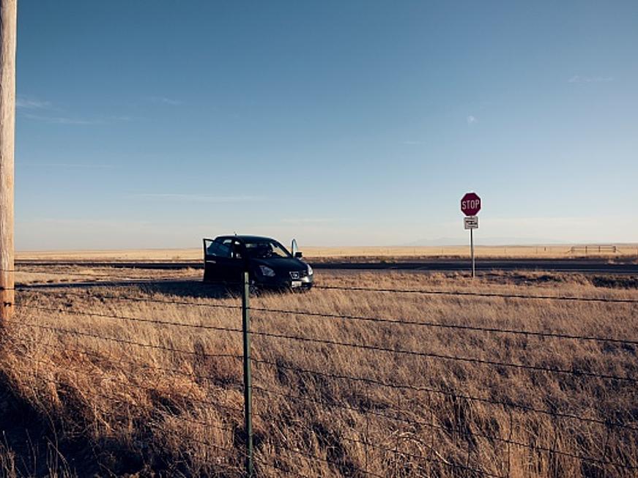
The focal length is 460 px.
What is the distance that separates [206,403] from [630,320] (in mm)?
7384

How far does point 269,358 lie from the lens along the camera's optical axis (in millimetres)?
6040

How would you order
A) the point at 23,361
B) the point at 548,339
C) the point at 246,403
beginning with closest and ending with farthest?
the point at 246,403
the point at 23,361
the point at 548,339

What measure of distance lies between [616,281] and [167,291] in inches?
610

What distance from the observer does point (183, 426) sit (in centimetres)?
370

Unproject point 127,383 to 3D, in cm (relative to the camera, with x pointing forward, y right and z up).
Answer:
(436, -181, -137)

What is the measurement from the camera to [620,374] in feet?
17.8

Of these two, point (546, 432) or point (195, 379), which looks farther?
point (195, 379)

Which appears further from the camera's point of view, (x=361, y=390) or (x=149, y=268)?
(x=149, y=268)

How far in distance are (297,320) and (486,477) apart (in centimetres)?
558

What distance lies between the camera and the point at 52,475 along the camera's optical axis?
10.6 ft

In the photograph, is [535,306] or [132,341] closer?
[132,341]

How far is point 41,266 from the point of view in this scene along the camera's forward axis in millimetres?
35983

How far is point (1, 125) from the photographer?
5662 mm

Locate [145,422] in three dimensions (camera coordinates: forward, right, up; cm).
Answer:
(394, -148, -156)

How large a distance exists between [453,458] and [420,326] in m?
4.45

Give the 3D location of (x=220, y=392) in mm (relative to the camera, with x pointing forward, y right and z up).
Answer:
(4546, -971, -1511)

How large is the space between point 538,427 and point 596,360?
2.62 metres

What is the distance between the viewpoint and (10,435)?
4091 mm

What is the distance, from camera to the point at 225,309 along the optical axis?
982cm

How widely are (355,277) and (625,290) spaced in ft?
31.2

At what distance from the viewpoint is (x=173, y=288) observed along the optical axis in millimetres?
14775

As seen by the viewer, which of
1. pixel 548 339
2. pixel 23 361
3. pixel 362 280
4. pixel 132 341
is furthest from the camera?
pixel 362 280
